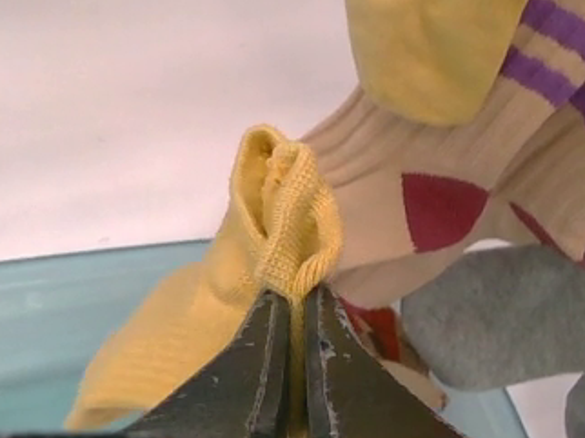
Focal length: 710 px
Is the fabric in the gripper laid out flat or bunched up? It is bunched up where the gripper pinches it.
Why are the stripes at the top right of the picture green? They're purple, not green.
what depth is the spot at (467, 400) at 41.6 centimeters
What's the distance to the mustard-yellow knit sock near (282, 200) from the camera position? 14.1 centimeters
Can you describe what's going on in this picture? A gripper with dark fingers is holding a piece of yellow knit fabric that looks like a sock. Beside it are more sock-like knit items, including beige fabric with red patches and purple stripes, and a grey piece. They lie over a surface that is white in one part and pale blue-green in another.
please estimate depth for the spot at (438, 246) 33.8 centimeters
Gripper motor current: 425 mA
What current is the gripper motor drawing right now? The gripper motor is drawing 425 mA.
